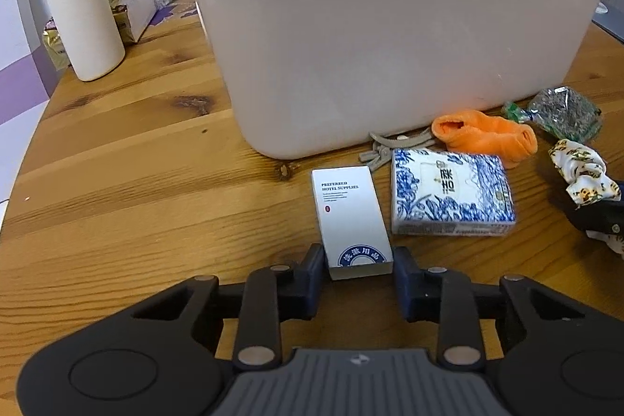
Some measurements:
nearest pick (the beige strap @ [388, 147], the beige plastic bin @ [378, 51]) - the beige plastic bin
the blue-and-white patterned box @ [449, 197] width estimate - 4.6 cm
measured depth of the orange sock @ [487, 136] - 20.2 cm
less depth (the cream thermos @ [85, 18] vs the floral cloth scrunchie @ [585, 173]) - the floral cloth scrunchie
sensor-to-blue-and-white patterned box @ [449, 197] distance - 17.2 cm
